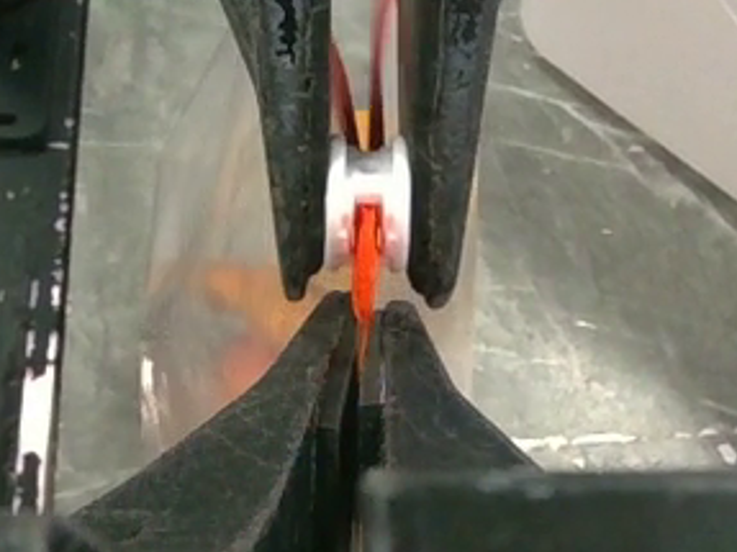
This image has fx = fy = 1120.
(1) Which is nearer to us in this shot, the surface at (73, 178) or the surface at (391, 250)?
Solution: The surface at (391, 250) sits closer.
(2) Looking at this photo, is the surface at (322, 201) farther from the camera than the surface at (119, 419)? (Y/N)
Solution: N
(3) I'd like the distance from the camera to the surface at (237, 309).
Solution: Its depth is about 430 millimetres.
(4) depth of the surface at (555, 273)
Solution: The camera is 466 millimetres from the surface at (555, 273).
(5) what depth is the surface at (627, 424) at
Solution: 436 millimetres, roughly.
